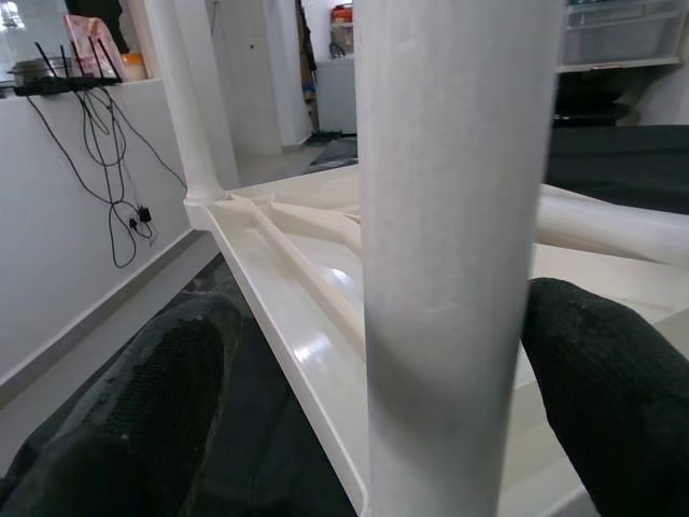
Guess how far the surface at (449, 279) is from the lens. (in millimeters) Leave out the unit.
77
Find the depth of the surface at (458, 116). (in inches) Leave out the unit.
2.7
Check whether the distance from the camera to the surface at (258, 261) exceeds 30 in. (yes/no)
no
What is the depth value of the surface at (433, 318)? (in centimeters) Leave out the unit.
8.0
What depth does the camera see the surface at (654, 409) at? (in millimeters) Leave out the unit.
61
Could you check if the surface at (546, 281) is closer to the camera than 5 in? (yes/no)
yes
